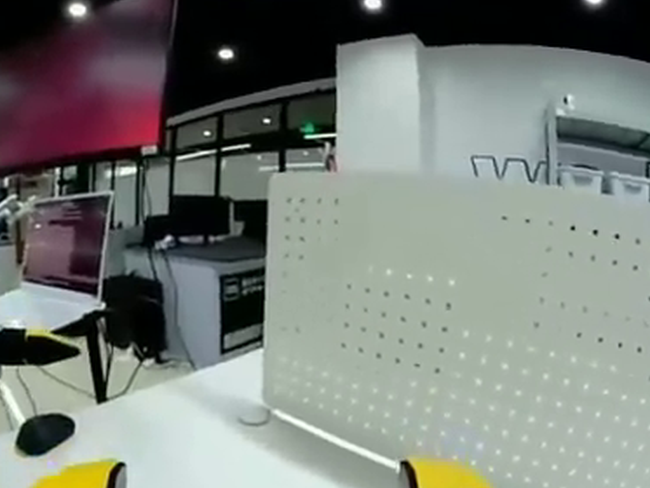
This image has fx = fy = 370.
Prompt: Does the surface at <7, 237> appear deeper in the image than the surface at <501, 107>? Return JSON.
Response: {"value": true}

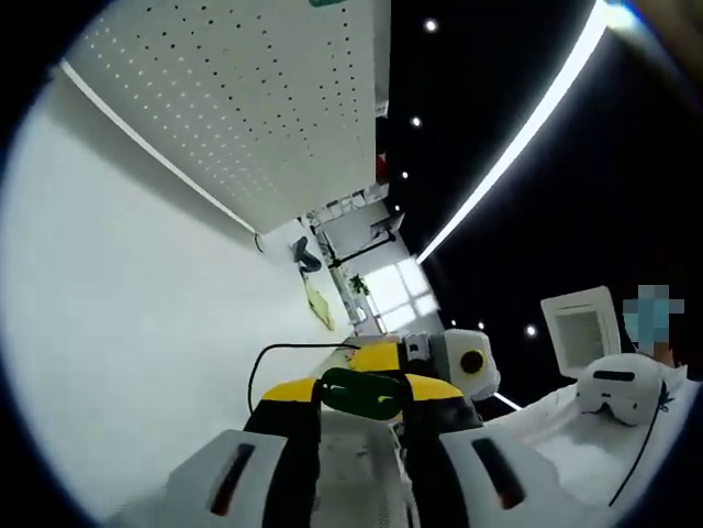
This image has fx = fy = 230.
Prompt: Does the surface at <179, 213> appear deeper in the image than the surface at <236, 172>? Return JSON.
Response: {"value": false}

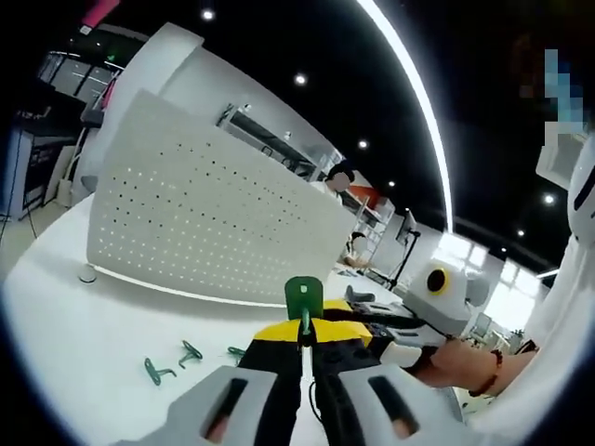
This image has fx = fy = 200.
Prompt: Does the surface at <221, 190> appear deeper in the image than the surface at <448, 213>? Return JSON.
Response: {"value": false}

